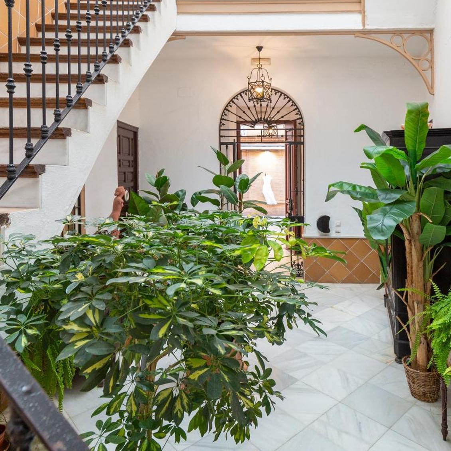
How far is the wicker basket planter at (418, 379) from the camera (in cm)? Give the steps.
Endpoints: (402, 358), (437, 400)
True size ≈ 34.9 cm
Apparent size = √((437 − 402)² + (400 − 358)²) = 55 px
Focal length ≈ 380 px
Distance = focal length × true size ÷ apparent size = 380 × 34.9 ÷ 55 = 241.1 cm
